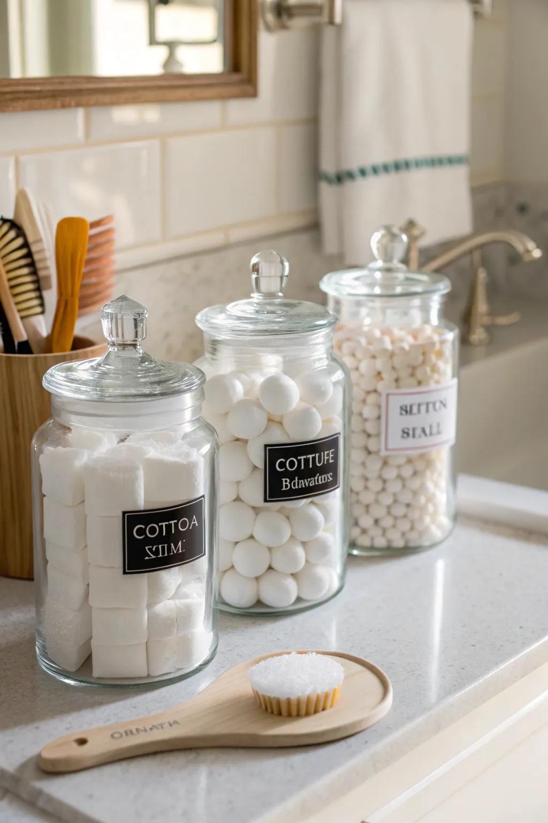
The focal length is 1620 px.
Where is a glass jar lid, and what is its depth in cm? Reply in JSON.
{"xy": [123, 364], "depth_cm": 92.7}
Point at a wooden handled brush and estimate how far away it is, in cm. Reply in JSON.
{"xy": [69, 278], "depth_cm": 105.0}
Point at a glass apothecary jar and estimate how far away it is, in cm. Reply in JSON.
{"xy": [124, 516], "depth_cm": 89.7}
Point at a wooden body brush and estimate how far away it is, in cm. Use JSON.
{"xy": [228, 721], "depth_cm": 87.8}
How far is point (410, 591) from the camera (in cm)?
105.5
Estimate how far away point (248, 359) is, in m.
1.010
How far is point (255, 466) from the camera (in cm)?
99.4
